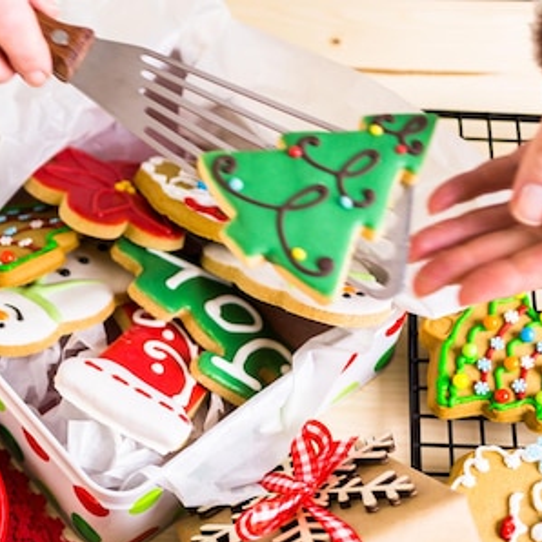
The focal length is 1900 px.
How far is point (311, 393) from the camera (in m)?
0.85
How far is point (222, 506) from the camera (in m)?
0.84
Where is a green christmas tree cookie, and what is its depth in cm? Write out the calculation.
Position in the image: (315, 195)
Endpoints: (224, 240), (431, 135)
Apparent size = sqrt((431 - 224)^2 + (240 - 135)^2) = 232 px
Actual size ≈ 9.1 cm
Distance = focal length * actual size / apparent size = 1900 * 9.1 / 232 = 74.5 cm
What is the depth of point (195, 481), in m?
0.83
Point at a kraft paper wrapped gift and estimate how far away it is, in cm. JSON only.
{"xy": [337, 531], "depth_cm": 80.1}
